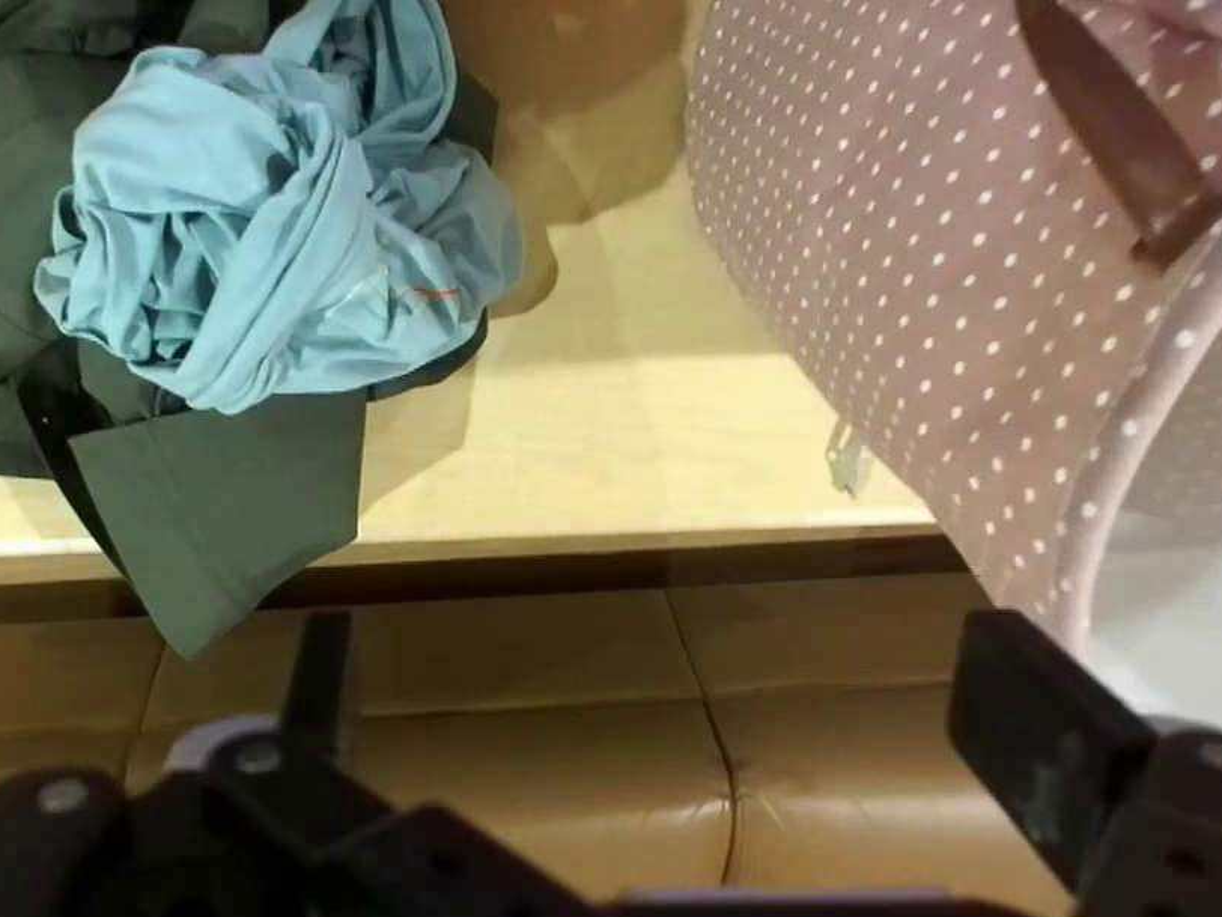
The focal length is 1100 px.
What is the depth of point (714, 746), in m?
1.11
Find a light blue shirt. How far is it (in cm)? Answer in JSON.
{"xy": [286, 258], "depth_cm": 45.1}
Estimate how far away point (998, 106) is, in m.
0.38
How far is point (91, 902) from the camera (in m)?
0.10
